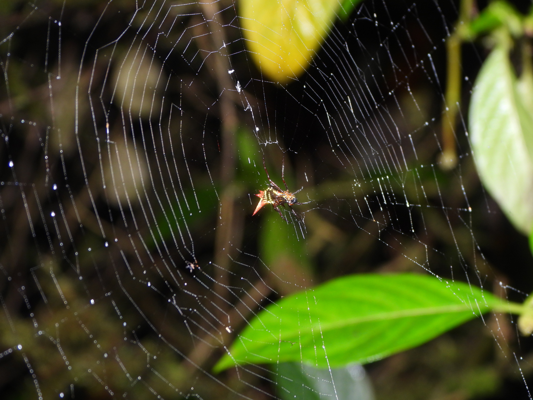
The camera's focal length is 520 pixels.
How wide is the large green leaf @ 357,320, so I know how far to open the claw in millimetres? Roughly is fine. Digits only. 24
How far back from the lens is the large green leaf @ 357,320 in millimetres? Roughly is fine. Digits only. 144
